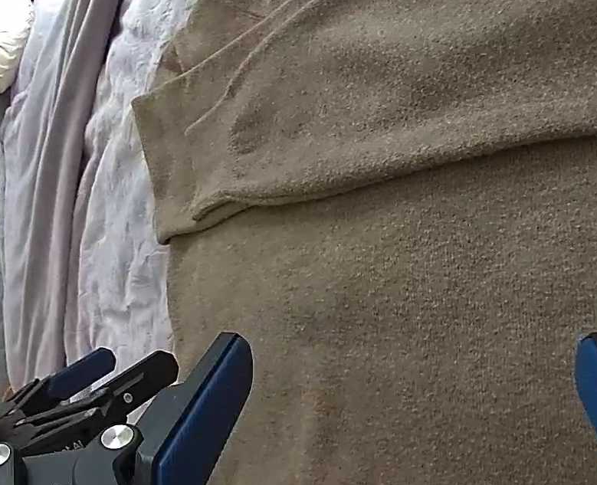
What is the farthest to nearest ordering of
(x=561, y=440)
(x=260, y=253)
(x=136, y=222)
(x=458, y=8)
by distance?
1. (x=136, y=222)
2. (x=260, y=253)
3. (x=458, y=8)
4. (x=561, y=440)

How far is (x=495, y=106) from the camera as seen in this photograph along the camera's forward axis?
16.5 cm

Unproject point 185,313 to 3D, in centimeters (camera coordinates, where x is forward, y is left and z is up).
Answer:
(36.0, 9.0, -5.5)

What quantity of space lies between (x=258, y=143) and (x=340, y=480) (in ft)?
0.636

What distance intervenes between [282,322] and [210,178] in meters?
0.120

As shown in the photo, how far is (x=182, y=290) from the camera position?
362 mm

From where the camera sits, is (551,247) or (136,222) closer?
(551,247)

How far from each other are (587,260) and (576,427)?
0.204ft

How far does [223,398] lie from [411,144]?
13.4 cm

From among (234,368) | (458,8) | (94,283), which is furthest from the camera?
(94,283)

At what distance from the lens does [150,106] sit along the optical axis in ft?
1.283

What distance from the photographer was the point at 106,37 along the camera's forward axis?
23.74 inches

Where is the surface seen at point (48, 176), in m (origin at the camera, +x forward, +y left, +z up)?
(0.650, 0.391, 0.091)

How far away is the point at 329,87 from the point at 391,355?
0.445ft

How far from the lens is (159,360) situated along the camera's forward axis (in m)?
0.268

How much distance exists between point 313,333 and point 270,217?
7.4cm

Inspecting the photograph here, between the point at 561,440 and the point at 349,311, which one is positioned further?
the point at 349,311

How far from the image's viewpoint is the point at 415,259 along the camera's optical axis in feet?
0.635

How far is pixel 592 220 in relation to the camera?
0.453 feet

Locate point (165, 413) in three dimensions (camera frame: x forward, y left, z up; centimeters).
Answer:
(8.9, 2.8, -3.4)

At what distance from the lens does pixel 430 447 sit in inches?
7.33

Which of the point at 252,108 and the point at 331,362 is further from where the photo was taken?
the point at 252,108

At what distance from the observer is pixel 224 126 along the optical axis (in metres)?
0.309
